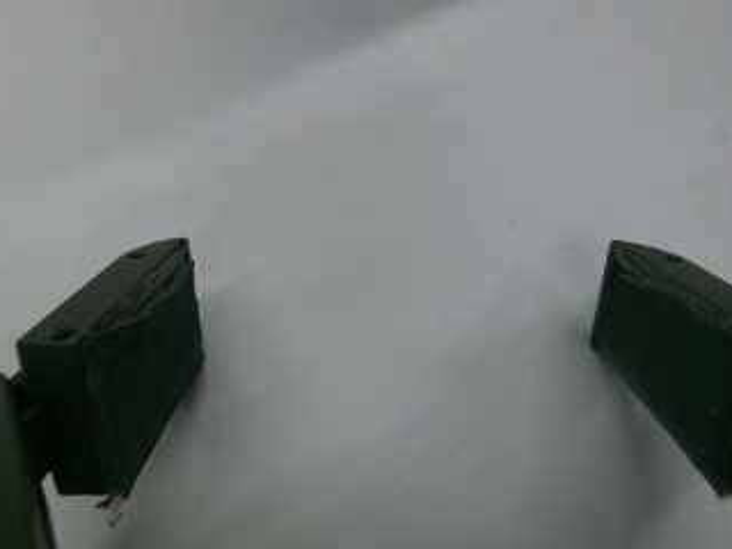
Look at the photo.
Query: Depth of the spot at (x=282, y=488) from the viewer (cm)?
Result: 8.9 cm.
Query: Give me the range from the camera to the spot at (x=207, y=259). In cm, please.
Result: 10.9 cm.
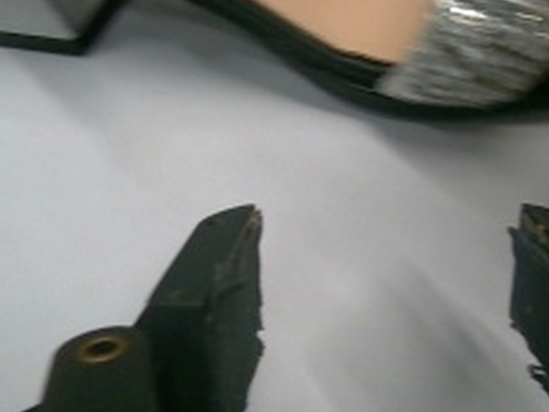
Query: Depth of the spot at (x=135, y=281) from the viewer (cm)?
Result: 13.9 cm.
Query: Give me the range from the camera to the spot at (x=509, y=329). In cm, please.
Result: 11.7 cm.
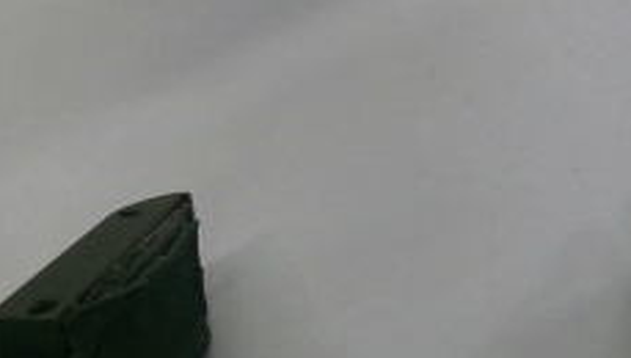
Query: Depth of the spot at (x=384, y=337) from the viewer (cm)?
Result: 9.8 cm.
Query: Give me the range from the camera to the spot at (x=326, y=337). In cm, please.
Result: 9.9 cm.
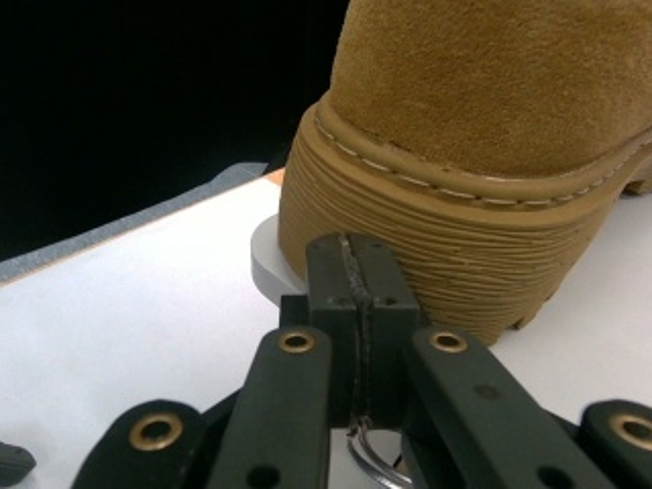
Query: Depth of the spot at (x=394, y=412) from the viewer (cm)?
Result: 8.0 cm.
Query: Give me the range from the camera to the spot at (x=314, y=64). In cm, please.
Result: 133.5 cm.
